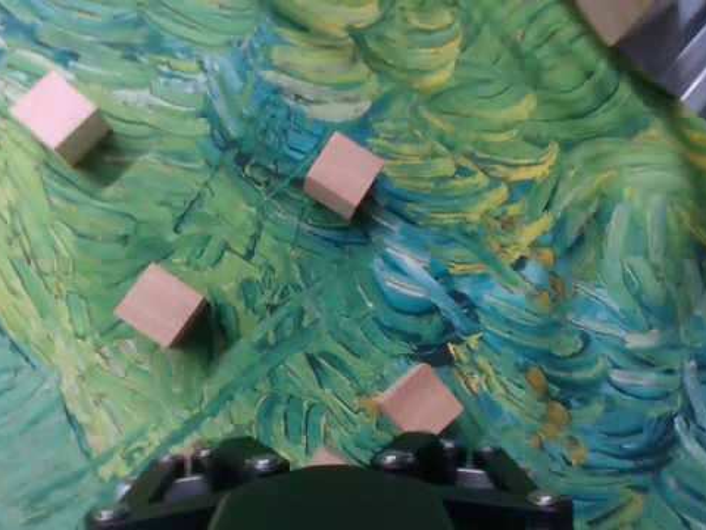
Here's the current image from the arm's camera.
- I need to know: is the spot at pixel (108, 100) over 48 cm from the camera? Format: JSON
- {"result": false}
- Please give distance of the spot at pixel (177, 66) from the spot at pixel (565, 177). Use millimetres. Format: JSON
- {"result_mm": 224}
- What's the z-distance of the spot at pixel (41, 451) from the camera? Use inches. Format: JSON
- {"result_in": 12.7}
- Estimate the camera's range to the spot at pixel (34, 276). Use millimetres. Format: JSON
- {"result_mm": 335}
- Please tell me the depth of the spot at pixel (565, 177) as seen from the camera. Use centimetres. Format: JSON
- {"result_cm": 37.8}
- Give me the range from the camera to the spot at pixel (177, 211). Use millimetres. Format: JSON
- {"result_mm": 349}
